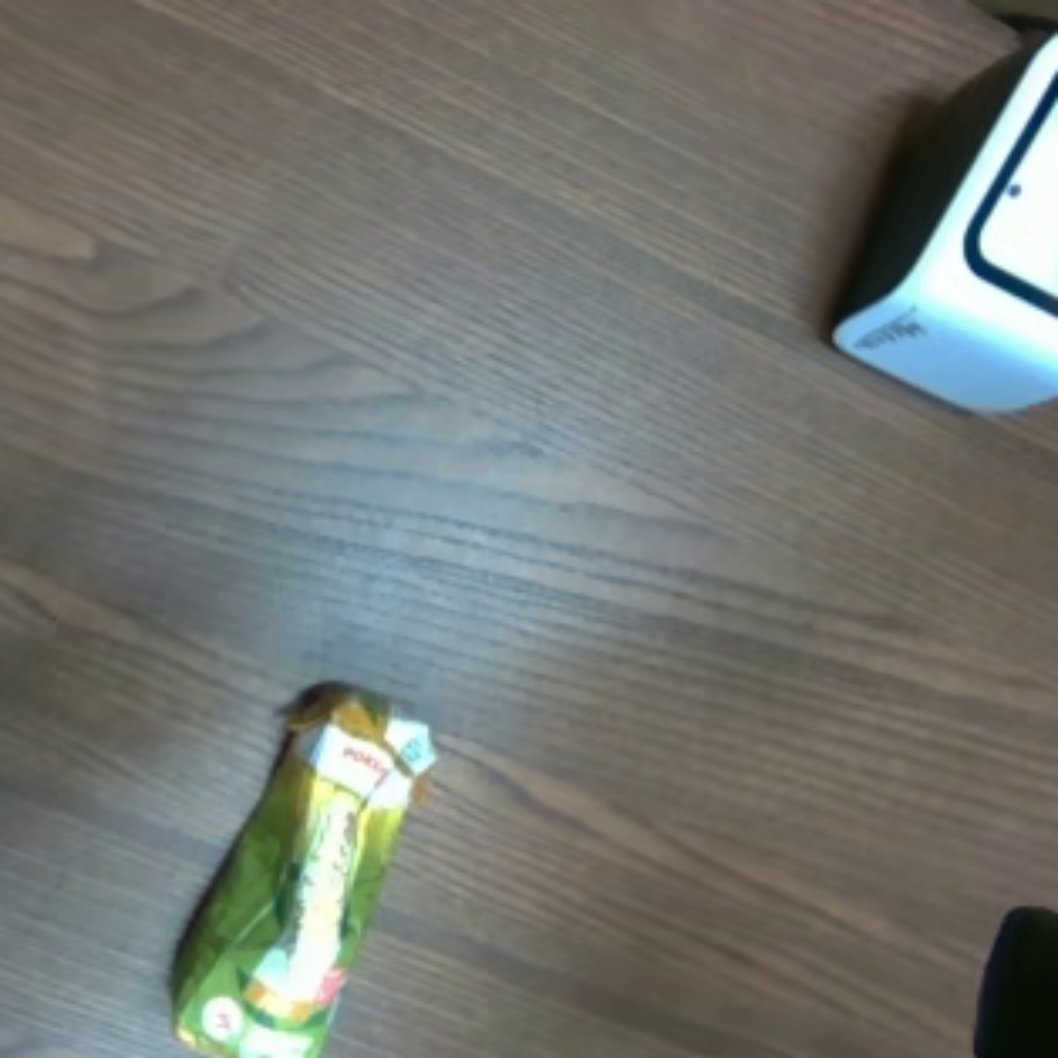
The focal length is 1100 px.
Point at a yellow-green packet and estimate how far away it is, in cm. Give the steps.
Location: (294, 897)
Opposite edges: (233, 853), (374, 907)
Apparent size = sqrt((374 - 233)**2 + (907 - 853)**2) = 151 px
Physical size ~ 5.6 cm
Depth = focal length * physical size / apparent size = 1100 * 5.6 / 151 = 40.8 cm
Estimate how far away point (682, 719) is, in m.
0.452
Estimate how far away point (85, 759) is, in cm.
40.8
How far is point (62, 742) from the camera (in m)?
0.406
